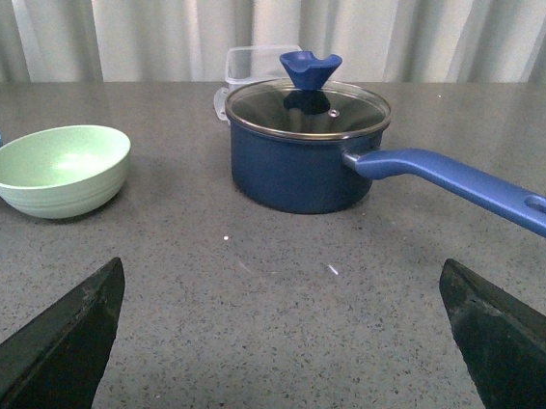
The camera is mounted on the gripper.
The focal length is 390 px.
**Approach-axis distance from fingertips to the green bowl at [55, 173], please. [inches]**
11.8 inches

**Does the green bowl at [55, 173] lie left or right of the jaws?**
Left

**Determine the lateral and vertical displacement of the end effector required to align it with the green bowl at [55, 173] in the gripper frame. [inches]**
Left: 8.7 inches, then down: 5.4 inches

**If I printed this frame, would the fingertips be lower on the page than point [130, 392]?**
No

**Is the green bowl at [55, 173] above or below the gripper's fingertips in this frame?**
Above

